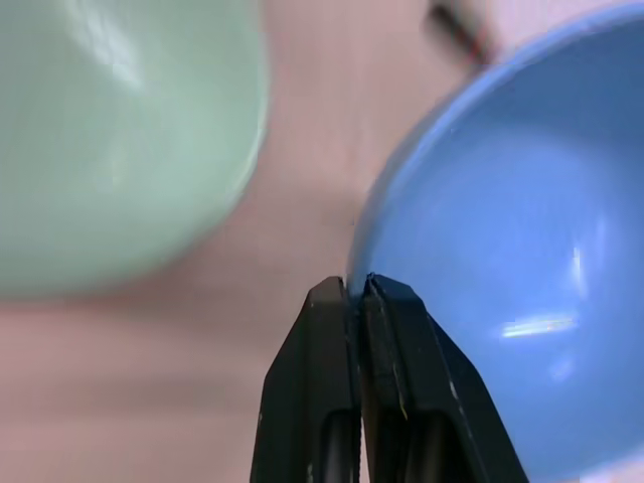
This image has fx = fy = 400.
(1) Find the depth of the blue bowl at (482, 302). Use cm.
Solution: Roughly 13.8 centimetres.
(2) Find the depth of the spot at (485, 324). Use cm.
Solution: Roughly 14.0 centimetres.
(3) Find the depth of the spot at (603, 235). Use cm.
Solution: Roughly 13.4 centimetres.
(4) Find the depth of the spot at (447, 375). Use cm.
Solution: Roughly 6.4 centimetres.
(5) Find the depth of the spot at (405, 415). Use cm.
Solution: Roughly 6.1 centimetres.
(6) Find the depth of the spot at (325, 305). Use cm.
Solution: Roughly 7.7 centimetres.
